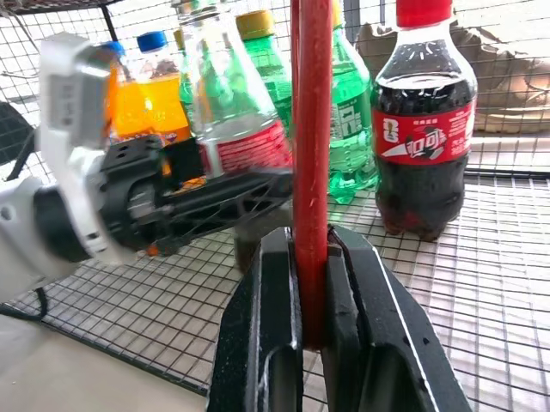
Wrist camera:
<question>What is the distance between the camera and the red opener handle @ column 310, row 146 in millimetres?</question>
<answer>Around 66 mm.</answer>
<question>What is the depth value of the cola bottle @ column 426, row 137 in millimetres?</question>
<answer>Around 204 mm.</answer>
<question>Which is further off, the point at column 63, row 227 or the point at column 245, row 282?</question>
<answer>The point at column 63, row 227.</answer>
